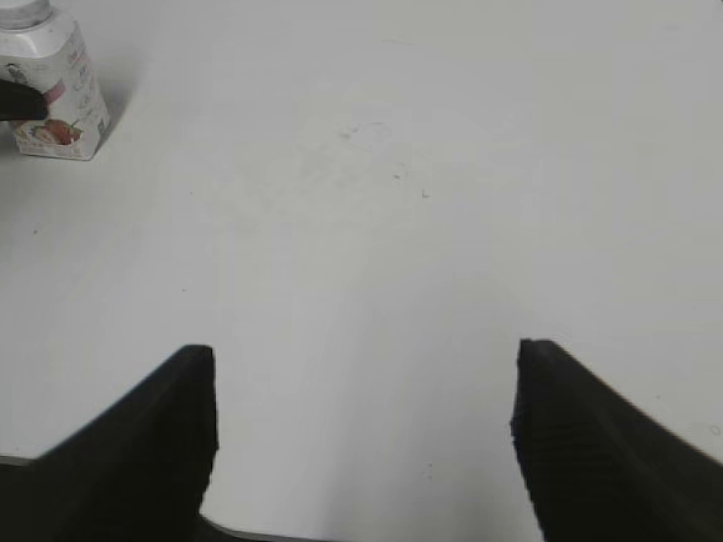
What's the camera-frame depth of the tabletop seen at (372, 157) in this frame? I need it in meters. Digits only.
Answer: 0.488
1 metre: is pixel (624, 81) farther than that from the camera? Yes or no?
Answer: No
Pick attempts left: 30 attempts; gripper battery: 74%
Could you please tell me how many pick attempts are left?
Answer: There are 30 pick attempts left.
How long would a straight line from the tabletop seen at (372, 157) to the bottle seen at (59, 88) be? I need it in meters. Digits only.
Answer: 0.229
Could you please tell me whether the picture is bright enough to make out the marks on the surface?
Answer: Yes, the lighting is bright enough that the small dark marks on the surface can be seen.
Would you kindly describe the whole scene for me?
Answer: A mostly empty, pale table with a few scuffs and specks fills the view. A carton with a cap and fruit pictures stands in the top left corner, partly cut off by the frame, with a dark object in front of it. Two black gripper fingers reach in from the bottom corners.
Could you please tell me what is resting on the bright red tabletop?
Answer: The tabletop is actually a pale whitish-grey rather than bright red, and a carton with fruit pictures is standing on it.
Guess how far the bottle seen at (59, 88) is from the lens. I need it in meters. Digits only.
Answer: 0.432
